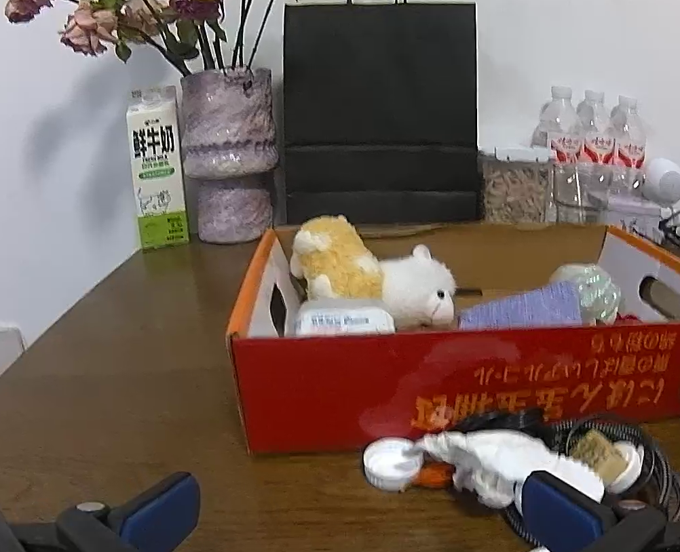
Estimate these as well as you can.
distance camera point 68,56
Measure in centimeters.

71.1 centimeters

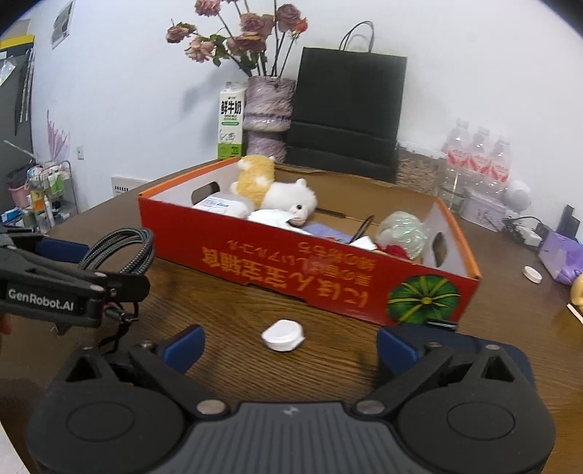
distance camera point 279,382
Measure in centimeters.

17.3 centimeters

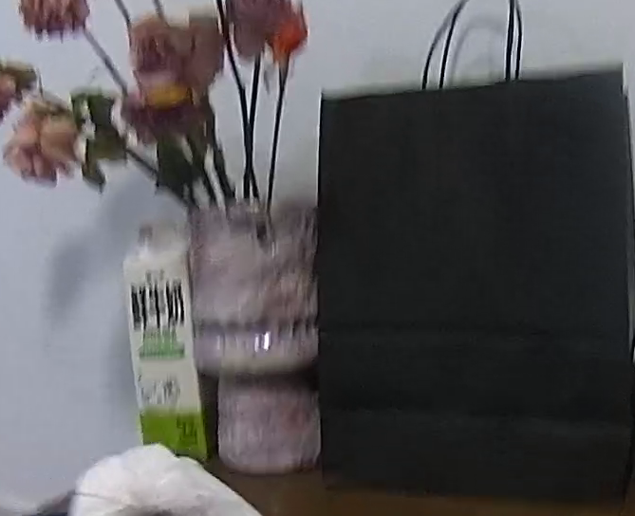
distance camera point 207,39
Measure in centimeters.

53.7 centimeters

